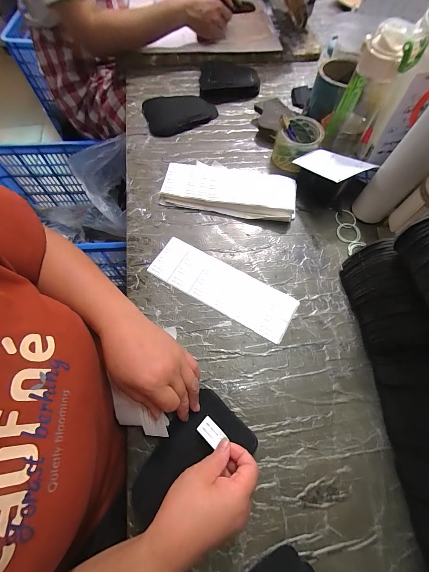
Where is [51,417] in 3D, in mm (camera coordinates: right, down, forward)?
(-144, 115, 220)

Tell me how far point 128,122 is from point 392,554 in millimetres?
852

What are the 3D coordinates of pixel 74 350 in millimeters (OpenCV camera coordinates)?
(-146, 67, 259)

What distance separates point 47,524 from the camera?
197mm

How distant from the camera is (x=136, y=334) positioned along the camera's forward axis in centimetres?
28.9

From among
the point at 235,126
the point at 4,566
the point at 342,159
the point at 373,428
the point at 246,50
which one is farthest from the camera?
the point at 246,50

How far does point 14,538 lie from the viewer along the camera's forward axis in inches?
6.92

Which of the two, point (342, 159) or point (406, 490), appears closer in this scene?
point (406, 490)

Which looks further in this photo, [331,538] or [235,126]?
[235,126]

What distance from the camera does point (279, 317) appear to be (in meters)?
0.41

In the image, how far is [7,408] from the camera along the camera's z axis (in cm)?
19.7

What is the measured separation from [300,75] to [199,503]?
935 mm

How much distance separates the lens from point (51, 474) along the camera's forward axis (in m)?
0.21

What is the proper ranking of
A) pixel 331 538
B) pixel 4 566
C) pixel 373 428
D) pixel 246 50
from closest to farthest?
pixel 4 566, pixel 331 538, pixel 373 428, pixel 246 50

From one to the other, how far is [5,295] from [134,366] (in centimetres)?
13.6

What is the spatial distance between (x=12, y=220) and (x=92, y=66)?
0.69 m

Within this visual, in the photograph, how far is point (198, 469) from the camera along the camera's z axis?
0.862 feet

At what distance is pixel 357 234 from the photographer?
479 mm

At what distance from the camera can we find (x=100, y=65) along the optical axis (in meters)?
0.71

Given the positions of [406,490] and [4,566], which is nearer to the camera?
[4,566]

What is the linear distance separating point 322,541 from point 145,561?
21.7 cm

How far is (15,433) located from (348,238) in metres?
0.54

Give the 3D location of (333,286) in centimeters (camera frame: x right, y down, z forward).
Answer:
(20.8, 0.1, 43.8)
